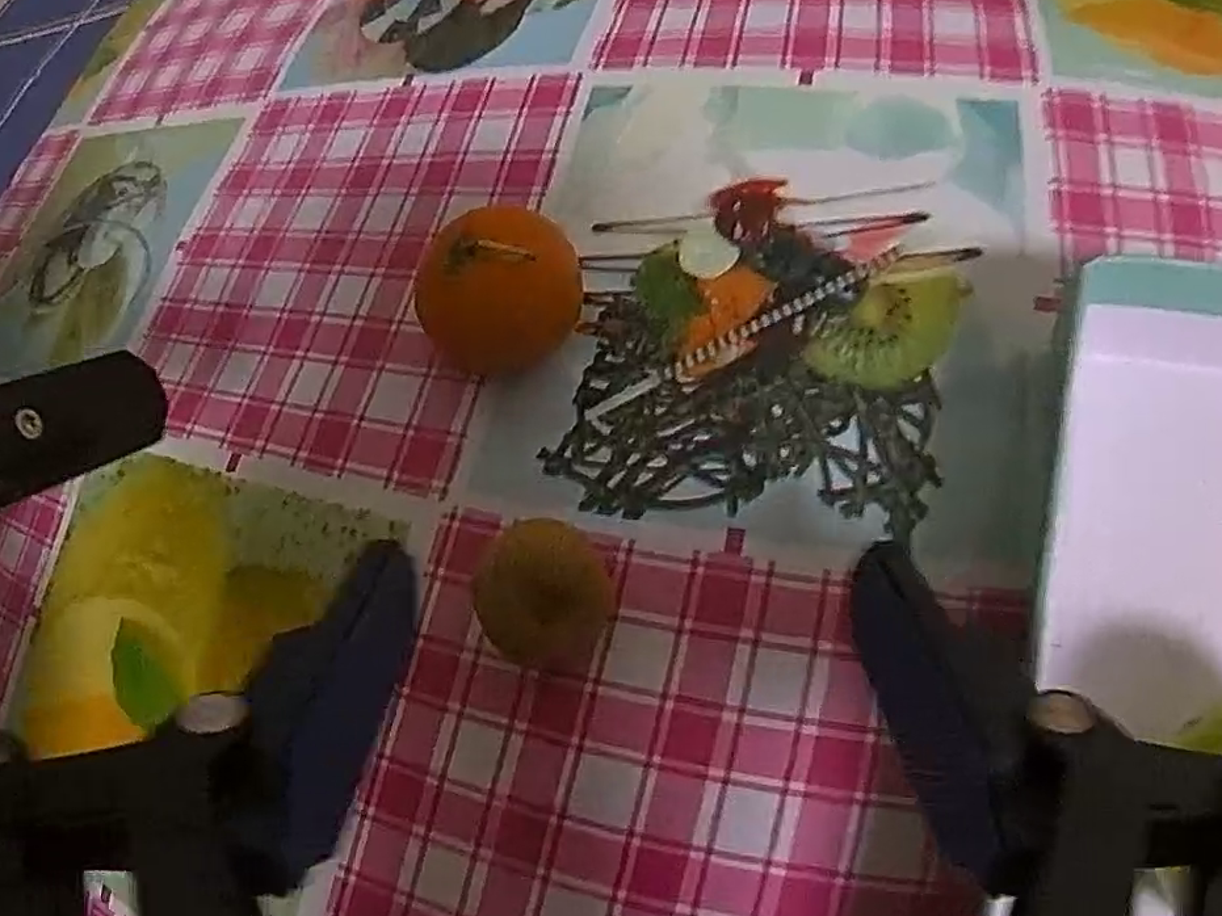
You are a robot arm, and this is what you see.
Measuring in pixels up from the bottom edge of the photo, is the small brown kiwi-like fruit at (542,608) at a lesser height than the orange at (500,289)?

yes

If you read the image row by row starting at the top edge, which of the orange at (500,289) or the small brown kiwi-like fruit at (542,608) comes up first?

the orange

